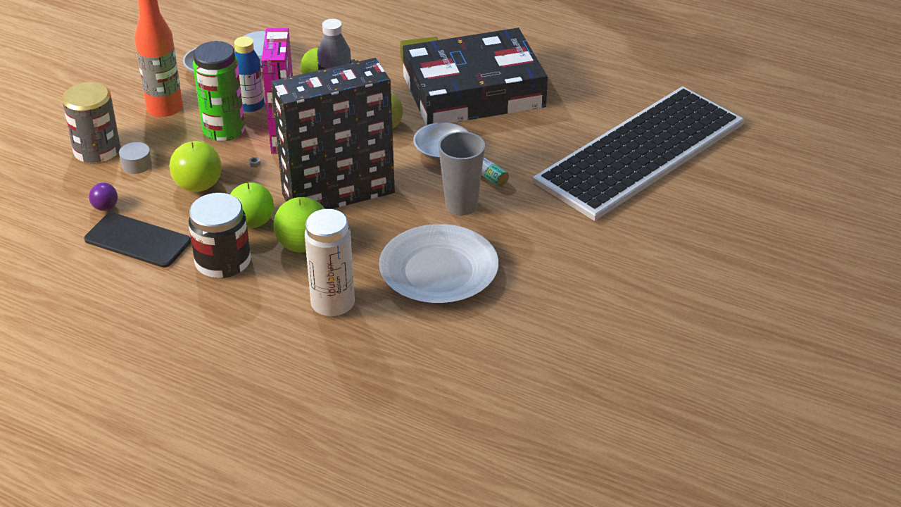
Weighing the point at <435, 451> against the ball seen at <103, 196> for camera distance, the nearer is the point at <435, 451>.
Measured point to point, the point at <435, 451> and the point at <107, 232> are sixty-five centimetres apart.
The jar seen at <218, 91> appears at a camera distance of two hundred twenty-nine centimetres.
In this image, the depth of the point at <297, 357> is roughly one hundred ninety-nine centimetres.
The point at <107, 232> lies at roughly two hundred seventeen centimetres from the camera.
